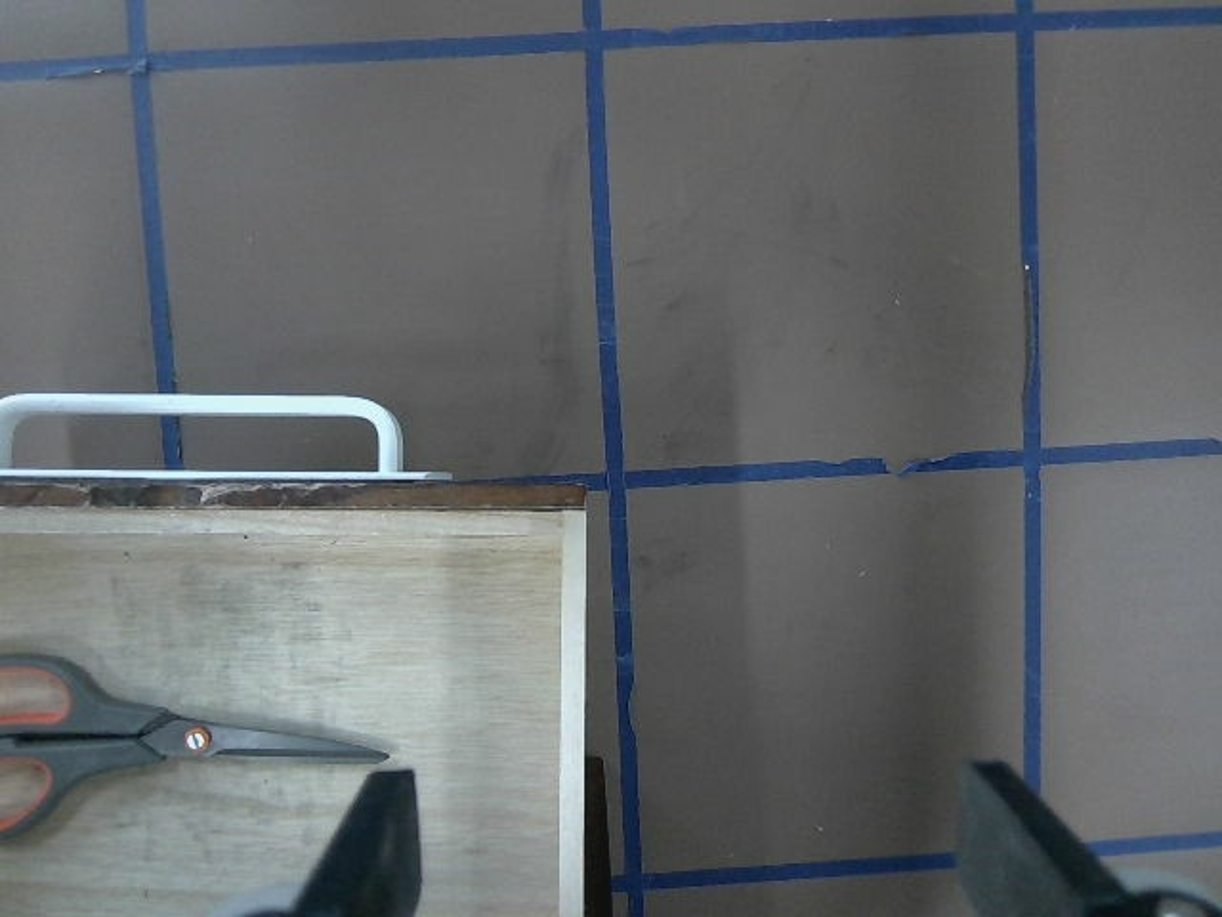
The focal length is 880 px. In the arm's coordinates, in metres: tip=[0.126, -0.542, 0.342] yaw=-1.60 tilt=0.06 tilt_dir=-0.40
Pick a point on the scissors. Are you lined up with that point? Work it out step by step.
Scissors: pixel (65, 734)
Going straight down, the gripper lands at: (626, 538)
Error right in the image ≈ -0.238 m
Error up in the image ≈ -0.060 m
Image right, in the arm's axes = (cos(yaw), sin(yaw)) = (cos(-1.60), sin(-1.60)) = (-0.029, -1.000)
Image up, in the arm's axes = (-sin(yaw), cos(yaw)) = (1.000, -0.029)
Move = error right · image right + error up · image up = -0.238 · (-0.029, -1.000) + (-0.060) · (1.000, -0.029) = (-0.053, 0.240) m
New position = tip + move = (0.126, -0.542) + (-0.053, 0.240) = (0.073, -0.302) m
Length of the move = √((-0.053)² + 0.240²) = 0.246 m
Lined up (within 0.02 m)? 0.246 ≥ 0.02, so no
